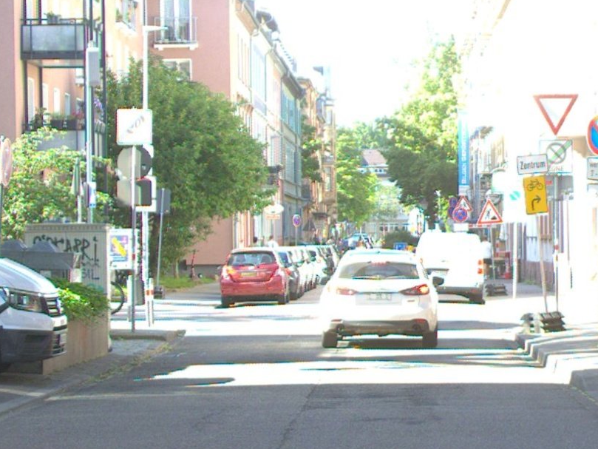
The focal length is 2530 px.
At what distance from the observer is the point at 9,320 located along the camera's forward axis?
2901cm

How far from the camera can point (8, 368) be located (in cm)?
2727

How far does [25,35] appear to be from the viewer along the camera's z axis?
6844 centimetres

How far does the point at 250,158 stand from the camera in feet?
255

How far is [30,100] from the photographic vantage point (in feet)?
225

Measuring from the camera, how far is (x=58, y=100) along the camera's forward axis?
2828 inches

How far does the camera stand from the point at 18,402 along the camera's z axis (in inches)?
1058
